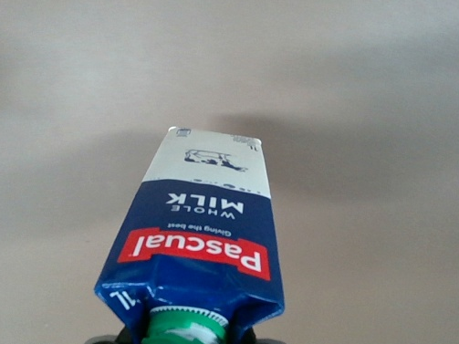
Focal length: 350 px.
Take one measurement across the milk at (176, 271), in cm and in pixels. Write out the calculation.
Real size ≈ 6.4 cm
Edges: (101, 271), (280, 271)
Apparent size = 280 - 101 = 179 px
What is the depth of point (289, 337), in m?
0.50
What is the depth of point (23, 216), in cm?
44.2
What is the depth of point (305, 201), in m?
0.43
